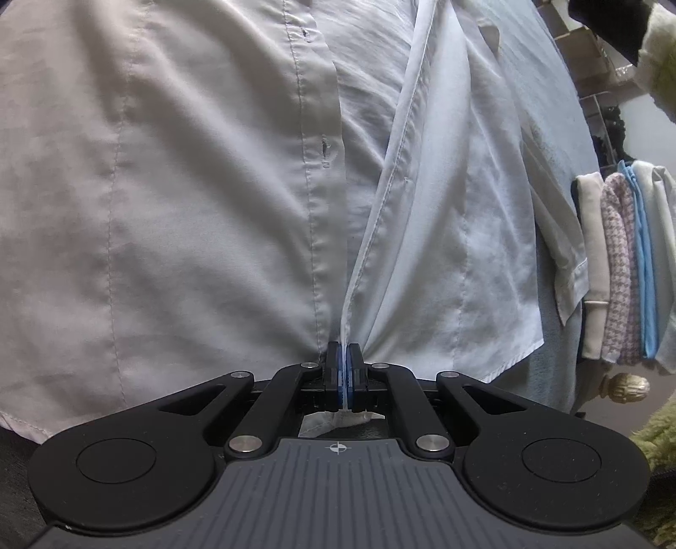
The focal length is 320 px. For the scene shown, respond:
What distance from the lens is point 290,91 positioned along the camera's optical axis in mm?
136

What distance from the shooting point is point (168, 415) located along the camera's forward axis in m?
0.07

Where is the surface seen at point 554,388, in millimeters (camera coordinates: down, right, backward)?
(123, 250, -288)

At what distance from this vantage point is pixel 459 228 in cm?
19.0

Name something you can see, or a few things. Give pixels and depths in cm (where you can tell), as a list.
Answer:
- gold knob (628, 389)
- shirt (211, 190): 11.9 cm

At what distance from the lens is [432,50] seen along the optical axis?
0.19 meters

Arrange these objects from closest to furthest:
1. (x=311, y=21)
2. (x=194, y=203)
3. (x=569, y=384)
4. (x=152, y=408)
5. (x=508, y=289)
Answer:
1. (x=152, y=408)
2. (x=194, y=203)
3. (x=311, y=21)
4. (x=508, y=289)
5. (x=569, y=384)

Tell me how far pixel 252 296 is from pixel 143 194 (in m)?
0.06

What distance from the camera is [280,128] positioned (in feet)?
0.45

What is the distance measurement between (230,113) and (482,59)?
25.5 cm

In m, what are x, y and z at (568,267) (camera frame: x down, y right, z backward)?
(-0.015, 0.254, -0.281)

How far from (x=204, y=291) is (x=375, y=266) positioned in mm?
83

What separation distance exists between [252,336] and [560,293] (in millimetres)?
317

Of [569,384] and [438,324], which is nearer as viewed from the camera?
[438,324]

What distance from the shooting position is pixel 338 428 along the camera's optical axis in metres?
0.14

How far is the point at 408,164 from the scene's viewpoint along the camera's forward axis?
0.17m

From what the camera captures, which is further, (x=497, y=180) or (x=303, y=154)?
(x=497, y=180)

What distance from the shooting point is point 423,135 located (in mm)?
180
